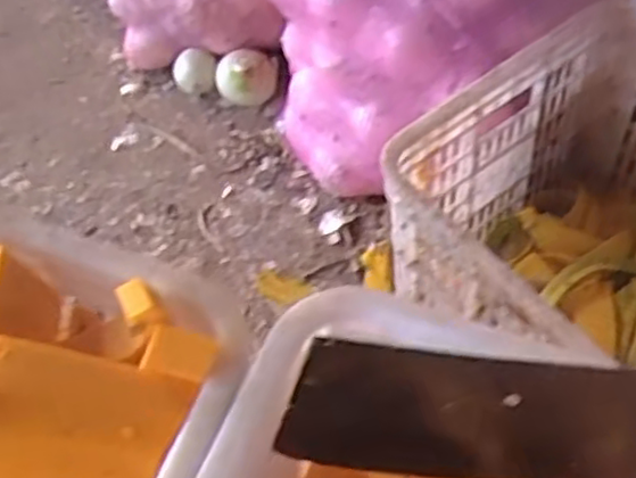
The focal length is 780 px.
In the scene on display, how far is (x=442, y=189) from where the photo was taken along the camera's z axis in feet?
2.587

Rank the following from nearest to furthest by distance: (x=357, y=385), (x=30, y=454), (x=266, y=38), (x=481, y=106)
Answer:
(x=357, y=385)
(x=30, y=454)
(x=481, y=106)
(x=266, y=38)

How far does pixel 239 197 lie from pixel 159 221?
106mm

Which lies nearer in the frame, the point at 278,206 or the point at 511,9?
the point at 511,9

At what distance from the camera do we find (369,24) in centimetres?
83.2

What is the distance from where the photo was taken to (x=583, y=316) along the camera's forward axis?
799 millimetres

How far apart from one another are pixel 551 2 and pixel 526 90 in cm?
11.7

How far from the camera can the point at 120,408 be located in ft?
1.132

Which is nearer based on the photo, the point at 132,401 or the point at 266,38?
the point at 132,401

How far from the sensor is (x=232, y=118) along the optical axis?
3.658ft

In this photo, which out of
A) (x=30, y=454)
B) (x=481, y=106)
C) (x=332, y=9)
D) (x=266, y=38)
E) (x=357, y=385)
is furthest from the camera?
(x=266, y=38)

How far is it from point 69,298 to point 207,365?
12.4 cm

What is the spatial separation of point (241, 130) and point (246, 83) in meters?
0.064

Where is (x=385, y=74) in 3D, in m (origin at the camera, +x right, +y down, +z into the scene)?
(0.075, -0.183, 0.867)

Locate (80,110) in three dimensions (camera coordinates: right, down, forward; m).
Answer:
(-0.339, -0.183, 1.140)

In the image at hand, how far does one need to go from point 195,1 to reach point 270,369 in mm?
803

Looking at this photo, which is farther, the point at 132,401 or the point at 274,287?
the point at 274,287

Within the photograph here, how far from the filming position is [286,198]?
40.60 inches

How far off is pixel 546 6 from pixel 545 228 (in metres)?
0.242

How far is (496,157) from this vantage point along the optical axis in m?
0.816

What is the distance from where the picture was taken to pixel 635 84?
0.833m

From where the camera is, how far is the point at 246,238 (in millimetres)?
993

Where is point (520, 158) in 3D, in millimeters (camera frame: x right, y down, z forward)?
(222, -88, 848)
